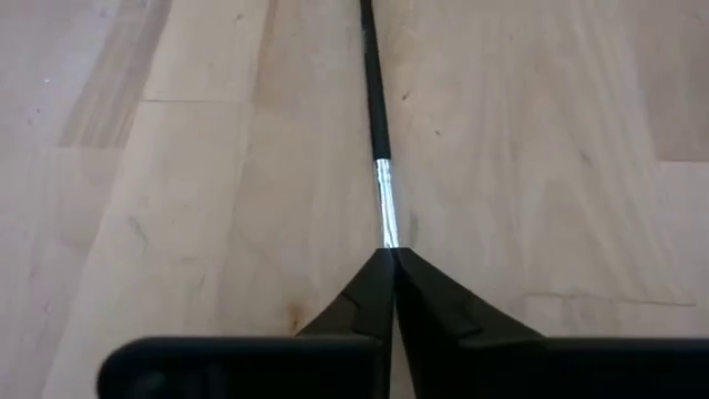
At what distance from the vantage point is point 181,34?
151mm

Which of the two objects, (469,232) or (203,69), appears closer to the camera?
(469,232)

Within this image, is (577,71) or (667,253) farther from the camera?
(577,71)

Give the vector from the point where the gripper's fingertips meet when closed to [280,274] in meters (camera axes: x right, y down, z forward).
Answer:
(-0.034, 0.004, 0.005)

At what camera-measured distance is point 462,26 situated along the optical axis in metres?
0.140

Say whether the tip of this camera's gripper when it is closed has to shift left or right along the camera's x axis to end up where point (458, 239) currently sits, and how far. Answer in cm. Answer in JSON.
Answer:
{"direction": "right", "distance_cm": 2.2}

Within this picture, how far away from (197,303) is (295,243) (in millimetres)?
36

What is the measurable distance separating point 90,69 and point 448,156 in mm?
151

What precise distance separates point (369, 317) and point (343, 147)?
0.074 m

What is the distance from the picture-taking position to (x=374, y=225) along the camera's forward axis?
116mm

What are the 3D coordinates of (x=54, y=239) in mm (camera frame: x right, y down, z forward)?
(-106, 13, 124)

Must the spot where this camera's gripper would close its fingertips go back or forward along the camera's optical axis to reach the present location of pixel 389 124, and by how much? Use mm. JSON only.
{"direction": "forward", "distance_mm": 19}

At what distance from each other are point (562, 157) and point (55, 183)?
181 millimetres

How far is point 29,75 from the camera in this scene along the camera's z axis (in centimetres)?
15.1

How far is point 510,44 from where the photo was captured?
13.5 centimetres

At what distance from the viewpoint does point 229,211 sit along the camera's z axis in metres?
0.122

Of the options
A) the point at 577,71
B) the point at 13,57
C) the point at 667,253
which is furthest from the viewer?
the point at 13,57

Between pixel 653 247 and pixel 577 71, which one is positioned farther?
pixel 577 71

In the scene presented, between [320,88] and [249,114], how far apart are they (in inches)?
1.12

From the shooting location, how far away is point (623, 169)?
4.54 inches

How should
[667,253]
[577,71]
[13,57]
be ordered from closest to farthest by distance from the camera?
[667,253]
[577,71]
[13,57]

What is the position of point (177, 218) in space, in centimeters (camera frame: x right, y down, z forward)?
(-6.1, 0.6, 12.3)

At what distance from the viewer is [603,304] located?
0.337ft

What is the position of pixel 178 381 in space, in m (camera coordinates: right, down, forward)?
(-0.018, 0.018, 0.036)

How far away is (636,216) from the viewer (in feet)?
0.361

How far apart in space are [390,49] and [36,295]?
15.2cm

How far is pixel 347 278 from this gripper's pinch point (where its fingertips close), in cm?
1.4
